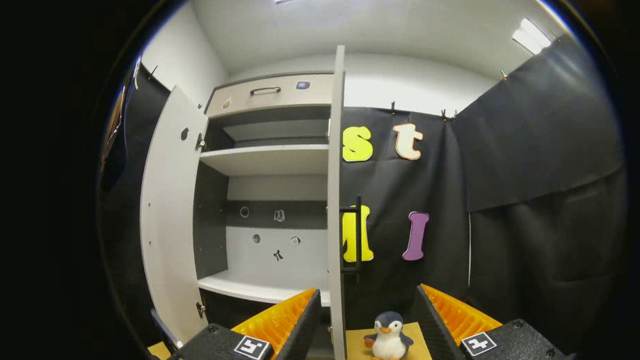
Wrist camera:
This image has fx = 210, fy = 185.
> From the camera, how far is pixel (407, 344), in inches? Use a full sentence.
From where the picture was taken, pixel (407, 344) is about 17.0 in away.
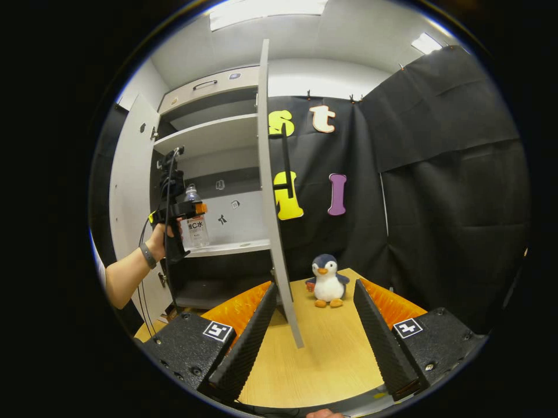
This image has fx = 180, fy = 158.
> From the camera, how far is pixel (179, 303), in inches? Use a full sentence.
From where the picture was taken, pixel (179, 303) is about 21.7 in away.
